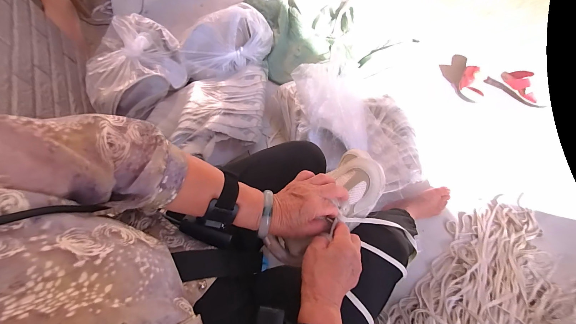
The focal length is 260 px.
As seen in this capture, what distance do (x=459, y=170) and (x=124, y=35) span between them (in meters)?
1.168

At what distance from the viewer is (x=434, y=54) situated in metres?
1.070

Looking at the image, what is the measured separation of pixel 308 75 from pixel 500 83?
763mm

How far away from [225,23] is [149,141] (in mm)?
739

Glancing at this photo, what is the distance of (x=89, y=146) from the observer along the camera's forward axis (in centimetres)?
22.5

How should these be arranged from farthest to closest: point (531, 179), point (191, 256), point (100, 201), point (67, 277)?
point (531, 179)
point (191, 256)
point (100, 201)
point (67, 277)

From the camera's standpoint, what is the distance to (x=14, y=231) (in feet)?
0.542

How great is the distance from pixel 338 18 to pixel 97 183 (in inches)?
47.20

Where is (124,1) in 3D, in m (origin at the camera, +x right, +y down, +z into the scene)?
(-0.868, -0.853, 1.384)

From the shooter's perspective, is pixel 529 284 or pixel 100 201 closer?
pixel 100 201

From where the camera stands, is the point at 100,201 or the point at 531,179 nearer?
the point at 100,201

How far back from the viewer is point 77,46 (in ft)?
3.938

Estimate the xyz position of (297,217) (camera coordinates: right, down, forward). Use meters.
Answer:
(0.013, 0.074, 0.347)

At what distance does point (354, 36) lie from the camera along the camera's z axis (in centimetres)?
109.9

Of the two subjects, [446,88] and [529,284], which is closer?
[529,284]

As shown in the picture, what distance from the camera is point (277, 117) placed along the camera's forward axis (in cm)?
101.3

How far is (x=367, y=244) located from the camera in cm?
39.6

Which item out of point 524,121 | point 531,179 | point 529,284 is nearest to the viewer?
point 529,284

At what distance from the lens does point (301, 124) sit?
793 millimetres

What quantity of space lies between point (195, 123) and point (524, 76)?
115.6cm

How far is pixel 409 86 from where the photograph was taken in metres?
1.021

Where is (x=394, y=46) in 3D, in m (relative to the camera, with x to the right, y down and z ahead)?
(0.434, -0.473, 1.066)

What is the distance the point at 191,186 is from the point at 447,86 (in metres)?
1.058
